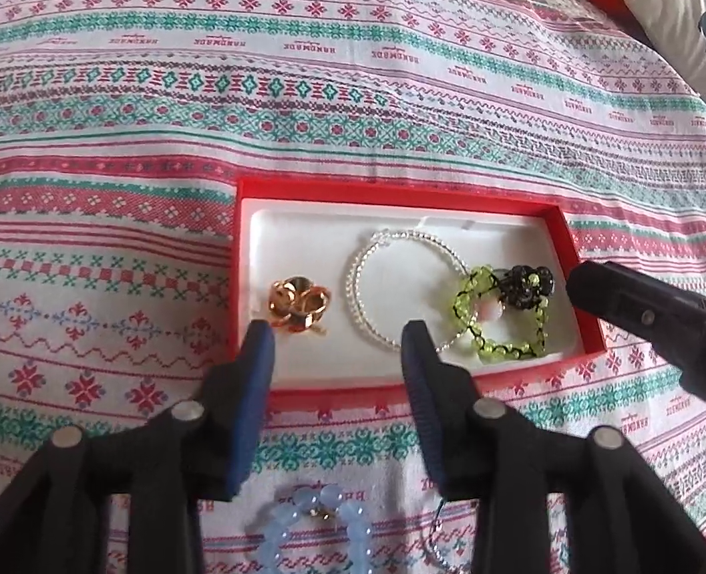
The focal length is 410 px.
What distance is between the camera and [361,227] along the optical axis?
0.633 ft

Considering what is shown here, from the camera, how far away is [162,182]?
20.3cm

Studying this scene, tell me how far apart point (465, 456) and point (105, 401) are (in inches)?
5.93

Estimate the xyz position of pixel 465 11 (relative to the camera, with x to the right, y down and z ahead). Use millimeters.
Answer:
(118, -274, 336)

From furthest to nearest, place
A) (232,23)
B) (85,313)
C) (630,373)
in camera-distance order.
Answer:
1. (232,23)
2. (630,373)
3. (85,313)

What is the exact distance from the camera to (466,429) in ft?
0.259

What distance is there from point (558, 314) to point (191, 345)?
0.187 m

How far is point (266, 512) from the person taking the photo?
0.163 metres

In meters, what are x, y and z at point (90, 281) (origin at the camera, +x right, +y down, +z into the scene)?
(-0.124, 0.001, 0.167)

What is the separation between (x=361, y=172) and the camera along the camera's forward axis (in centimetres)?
24.3

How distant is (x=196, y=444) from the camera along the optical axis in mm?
74

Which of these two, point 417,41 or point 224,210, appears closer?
point 224,210

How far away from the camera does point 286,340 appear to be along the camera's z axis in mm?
165

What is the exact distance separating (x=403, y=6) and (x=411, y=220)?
9.61 inches

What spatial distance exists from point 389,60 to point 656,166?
0.337m

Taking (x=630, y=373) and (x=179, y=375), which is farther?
(x=630, y=373)

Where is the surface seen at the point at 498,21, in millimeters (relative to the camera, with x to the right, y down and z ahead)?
(159, -273, 348)

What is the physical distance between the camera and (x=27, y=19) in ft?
0.691

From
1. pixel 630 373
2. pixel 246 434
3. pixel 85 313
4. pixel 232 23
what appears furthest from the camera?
pixel 232 23

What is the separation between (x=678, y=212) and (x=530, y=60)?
24.1cm

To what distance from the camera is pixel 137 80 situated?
0.207m

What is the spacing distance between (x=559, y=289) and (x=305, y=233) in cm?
14.1

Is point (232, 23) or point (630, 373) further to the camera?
point (232, 23)
